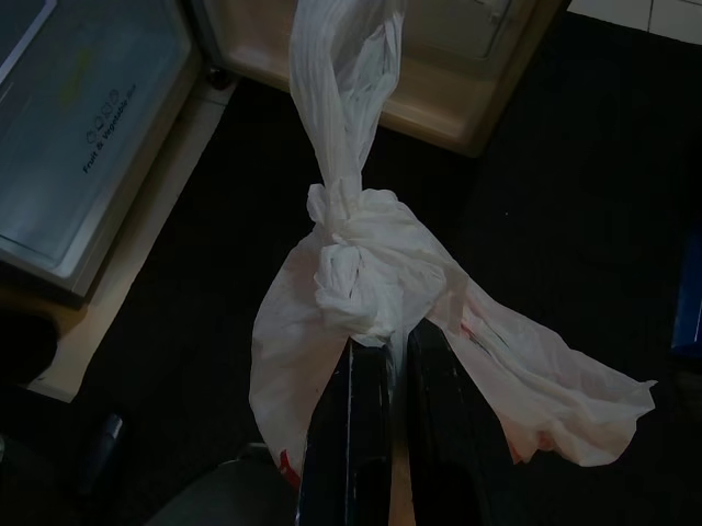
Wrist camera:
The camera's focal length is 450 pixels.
Q1. the camera and pixel (680,398) less than 160 centimetres apart?
A1. yes

Q2. Checking: how far is pixel (69,250) from pixel (680,398)? Reply in plain English.
A2. Measured in 3D, the distance from pixel (69,250) to pixel (680,398) is 100.6 centimetres.

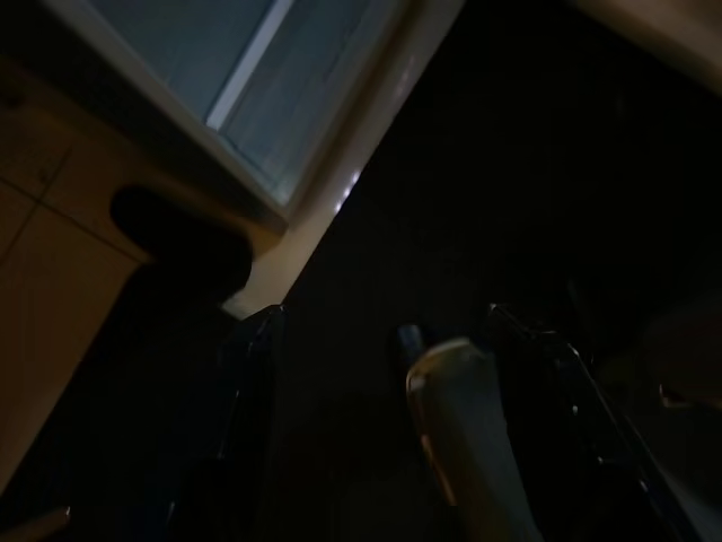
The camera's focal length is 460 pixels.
Q3. the camera and pixel (217,96) less than 70 centimetres apart?
A3. yes

Q4. Checking: how far is pixel (279,137) from pixel (340,18)? Reply in plain English.
A4. Measured in 3D, the distance from pixel (279,137) to pixel (340,18) is 16.0 centimetres.

